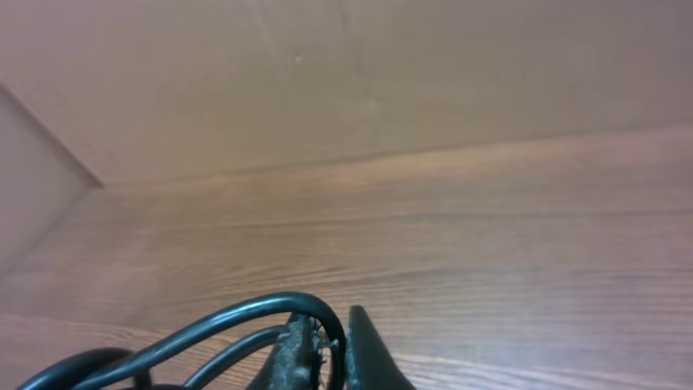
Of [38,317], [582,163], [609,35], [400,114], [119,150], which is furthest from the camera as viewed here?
[119,150]

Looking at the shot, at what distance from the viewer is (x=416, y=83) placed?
0.568 m

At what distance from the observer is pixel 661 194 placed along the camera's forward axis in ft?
1.429

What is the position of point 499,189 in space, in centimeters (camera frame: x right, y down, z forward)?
(23.5, -0.6, 52.7)

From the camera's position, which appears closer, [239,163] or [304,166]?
[304,166]

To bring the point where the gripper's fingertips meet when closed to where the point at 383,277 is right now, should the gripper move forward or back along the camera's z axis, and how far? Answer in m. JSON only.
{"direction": "forward", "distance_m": 0.389}

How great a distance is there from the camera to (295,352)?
0.218 ft

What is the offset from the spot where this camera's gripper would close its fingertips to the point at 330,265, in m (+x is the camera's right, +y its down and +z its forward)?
(-0.019, 0.075, 0.434)

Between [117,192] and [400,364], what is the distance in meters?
0.894

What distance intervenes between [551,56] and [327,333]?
55.7 cm

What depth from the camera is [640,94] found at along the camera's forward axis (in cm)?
50.3

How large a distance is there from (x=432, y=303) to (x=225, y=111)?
52.5 cm

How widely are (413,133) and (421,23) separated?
191 millimetres

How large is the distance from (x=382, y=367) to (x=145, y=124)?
85.8cm

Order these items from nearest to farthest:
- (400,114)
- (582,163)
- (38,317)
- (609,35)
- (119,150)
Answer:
(609,35)
(582,163)
(400,114)
(38,317)
(119,150)

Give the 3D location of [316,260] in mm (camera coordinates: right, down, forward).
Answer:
(-41, 105, 546)

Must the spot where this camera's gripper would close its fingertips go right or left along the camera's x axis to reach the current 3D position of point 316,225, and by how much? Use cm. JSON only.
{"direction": "left", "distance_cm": 4.5}

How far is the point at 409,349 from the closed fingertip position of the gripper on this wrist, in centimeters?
35.2

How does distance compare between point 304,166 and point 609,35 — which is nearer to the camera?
point 609,35

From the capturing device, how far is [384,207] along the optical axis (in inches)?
22.78

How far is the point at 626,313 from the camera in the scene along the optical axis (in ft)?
1.175

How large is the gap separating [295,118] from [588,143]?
49.1 centimetres

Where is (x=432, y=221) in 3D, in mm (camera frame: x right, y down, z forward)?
(133, 43, 526)

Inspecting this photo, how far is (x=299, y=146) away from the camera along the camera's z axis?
0.715 m

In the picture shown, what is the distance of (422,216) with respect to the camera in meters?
0.538

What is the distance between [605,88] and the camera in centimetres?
50.6

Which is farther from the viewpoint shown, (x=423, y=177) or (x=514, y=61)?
(x=423, y=177)
